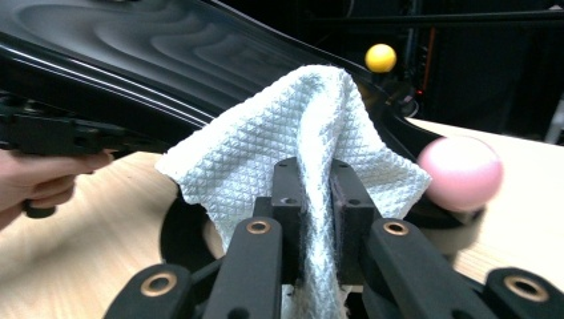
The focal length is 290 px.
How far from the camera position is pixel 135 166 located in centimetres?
43.1

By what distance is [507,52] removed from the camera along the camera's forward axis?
45.90 inches

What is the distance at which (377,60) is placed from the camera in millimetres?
314

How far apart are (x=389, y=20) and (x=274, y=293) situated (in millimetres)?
1224

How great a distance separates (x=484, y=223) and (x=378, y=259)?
10.64 inches

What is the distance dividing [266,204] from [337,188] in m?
0.021

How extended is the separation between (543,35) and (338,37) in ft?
2.532

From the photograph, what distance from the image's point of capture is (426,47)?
5.448 ft

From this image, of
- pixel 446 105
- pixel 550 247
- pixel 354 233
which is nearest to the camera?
pixel 354 233

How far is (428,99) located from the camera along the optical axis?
65.52 inches

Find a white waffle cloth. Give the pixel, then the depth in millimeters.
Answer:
(291, 133), 103 millimeters

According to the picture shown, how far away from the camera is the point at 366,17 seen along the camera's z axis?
44.51 inches

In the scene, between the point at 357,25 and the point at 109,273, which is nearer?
the point at 109,273

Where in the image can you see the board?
(133, 45)

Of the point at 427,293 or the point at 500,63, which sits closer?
the point at 427,293

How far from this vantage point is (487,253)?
24.1 cm

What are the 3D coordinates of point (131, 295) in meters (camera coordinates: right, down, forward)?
(-0.027, 0.024, 0.051)

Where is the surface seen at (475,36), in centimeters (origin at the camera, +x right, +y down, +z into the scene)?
(87.6, -55.6, 129.6)

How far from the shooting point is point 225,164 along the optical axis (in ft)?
0.313

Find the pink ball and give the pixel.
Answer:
[460,173]
